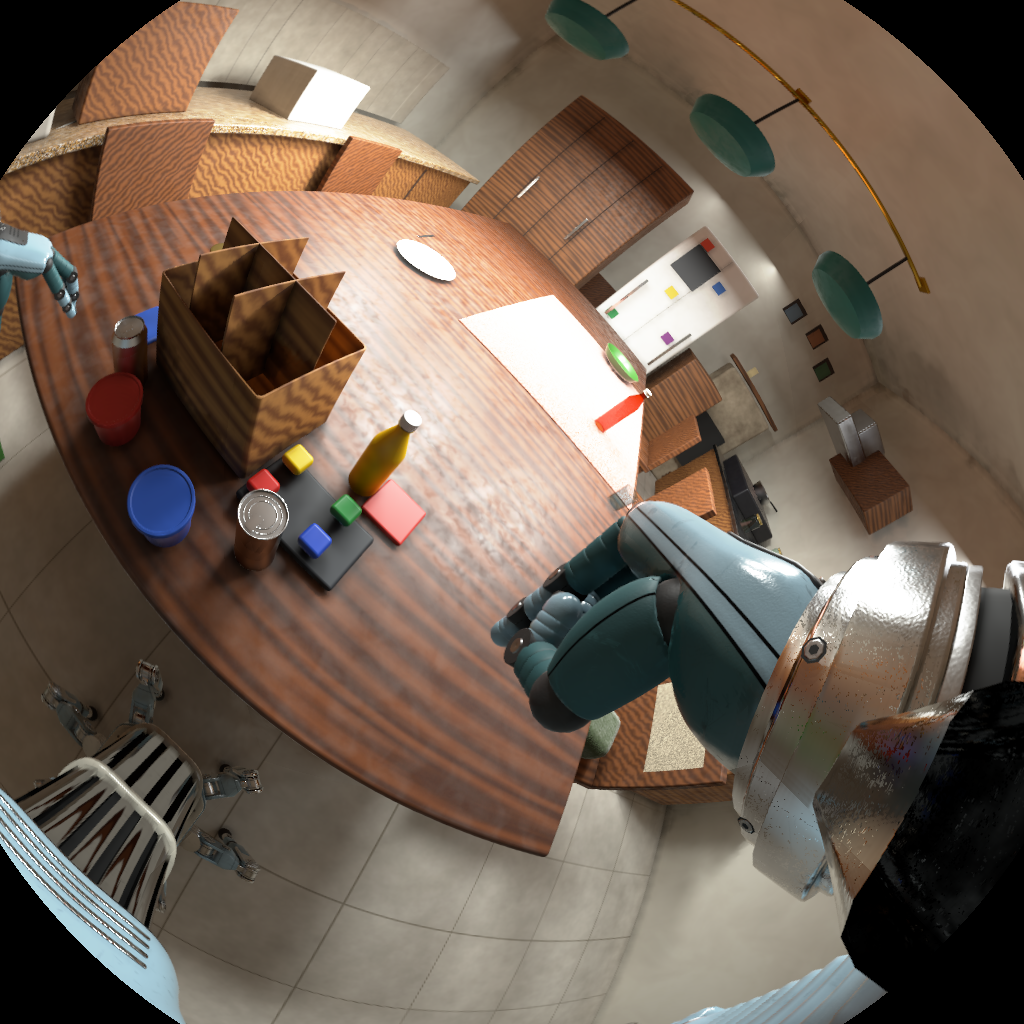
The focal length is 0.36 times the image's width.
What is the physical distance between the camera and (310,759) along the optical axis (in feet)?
2.976

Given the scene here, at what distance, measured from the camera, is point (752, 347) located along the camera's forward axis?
346.1cm

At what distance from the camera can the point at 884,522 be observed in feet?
6.244

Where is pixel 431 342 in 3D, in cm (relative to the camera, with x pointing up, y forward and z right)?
(49.6, 98.2, -23.6)

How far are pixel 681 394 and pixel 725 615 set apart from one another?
11.681 feet

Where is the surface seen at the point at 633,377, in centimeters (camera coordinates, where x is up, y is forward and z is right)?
(90.9, 228.2, 82.1)

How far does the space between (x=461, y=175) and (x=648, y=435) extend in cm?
307.5

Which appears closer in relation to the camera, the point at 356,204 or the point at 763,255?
the point at 356,204

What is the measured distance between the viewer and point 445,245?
1.420 m

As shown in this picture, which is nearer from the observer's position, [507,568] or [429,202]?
[507,568]

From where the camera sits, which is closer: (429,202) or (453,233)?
(453,233)

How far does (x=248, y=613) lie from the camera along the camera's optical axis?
0.412m

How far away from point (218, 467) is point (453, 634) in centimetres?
50.0

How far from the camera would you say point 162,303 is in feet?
1.021

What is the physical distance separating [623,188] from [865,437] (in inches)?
118.08

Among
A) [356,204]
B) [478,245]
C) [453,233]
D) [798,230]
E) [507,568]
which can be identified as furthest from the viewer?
[798,230]

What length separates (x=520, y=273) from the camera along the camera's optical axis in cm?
193.5

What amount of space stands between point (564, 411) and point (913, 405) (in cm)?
438.7

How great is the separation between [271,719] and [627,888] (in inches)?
98.97

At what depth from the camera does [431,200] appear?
2.443m

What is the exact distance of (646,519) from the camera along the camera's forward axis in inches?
4.05

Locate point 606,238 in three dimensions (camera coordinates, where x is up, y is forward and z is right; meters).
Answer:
(2.350, 2.480, 0.812)

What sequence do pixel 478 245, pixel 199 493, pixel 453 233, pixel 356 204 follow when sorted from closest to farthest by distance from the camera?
pixel 199 493 < pixel 356 204 < pixel 453 233 < pixel 478 245
